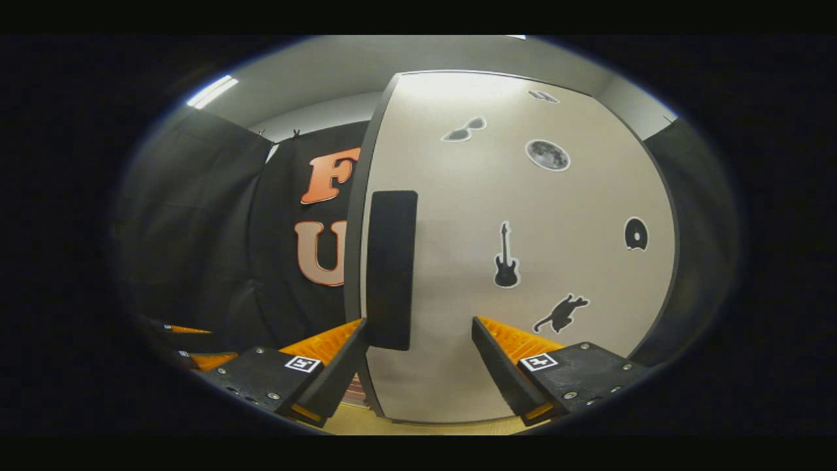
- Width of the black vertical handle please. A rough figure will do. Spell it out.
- four centimetres
